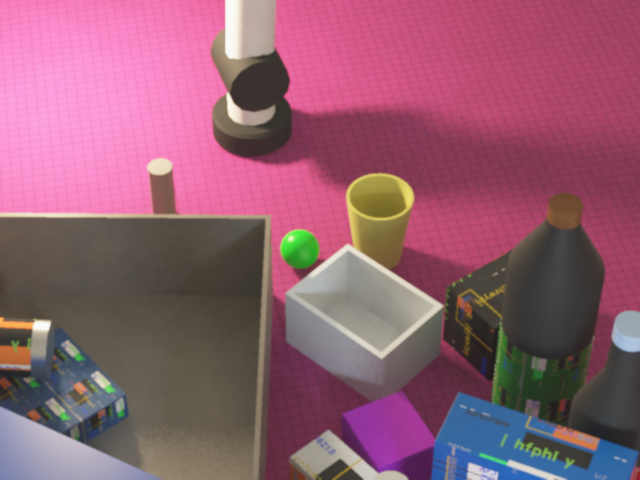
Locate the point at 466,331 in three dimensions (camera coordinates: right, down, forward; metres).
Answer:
(0.151, 0.094, 1.650)

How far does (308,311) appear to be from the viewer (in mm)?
1631

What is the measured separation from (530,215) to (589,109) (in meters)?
0.207

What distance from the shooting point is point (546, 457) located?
1325 millimetres

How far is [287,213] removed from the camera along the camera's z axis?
183.5 cm

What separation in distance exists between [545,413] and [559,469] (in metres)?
0.218

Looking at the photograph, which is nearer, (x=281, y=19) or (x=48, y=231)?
(x=48, y=231)

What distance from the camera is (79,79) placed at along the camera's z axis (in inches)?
78.96

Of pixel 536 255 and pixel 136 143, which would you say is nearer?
pixel 536 255

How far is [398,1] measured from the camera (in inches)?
83.46

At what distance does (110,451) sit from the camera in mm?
1591

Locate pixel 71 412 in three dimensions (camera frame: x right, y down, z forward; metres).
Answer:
(-0.246, 0.170, 1.582)

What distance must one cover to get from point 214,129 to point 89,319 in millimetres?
314

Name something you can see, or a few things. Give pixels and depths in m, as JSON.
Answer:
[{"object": "cylinder", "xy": [162, 187], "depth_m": 1.783}, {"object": "bottle", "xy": [549, 315], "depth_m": 1.435}]

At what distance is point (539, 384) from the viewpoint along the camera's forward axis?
1503mm

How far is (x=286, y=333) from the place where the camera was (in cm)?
168.8

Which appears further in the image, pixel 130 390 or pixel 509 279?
pixel 130 390

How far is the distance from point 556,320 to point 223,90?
694 mm
